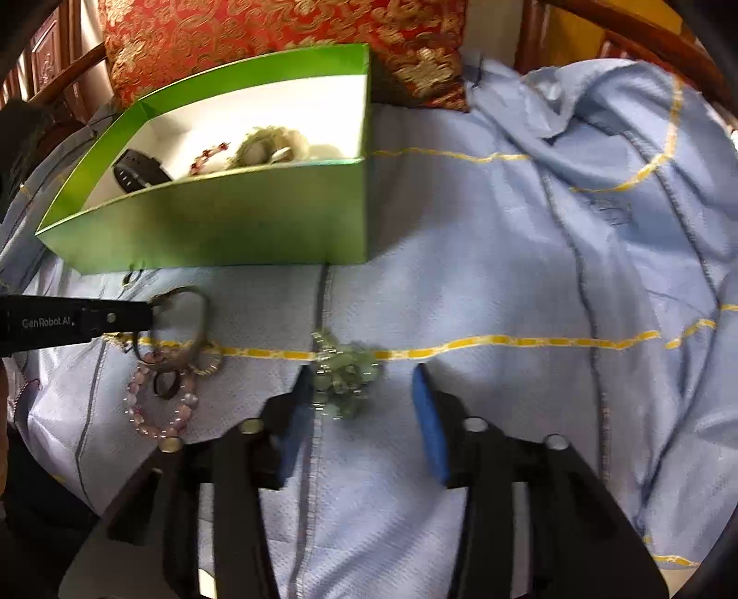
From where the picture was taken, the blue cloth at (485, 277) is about 150 mm away.
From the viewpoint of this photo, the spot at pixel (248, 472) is 58 mm away.
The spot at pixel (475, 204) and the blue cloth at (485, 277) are 60 mm apart.
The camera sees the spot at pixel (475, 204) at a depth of 177 mm.
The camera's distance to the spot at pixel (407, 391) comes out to 126 mm.
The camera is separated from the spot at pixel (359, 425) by 121 mm.
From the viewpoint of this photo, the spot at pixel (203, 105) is 221 mm away.
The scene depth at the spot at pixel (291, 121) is 231 mm.
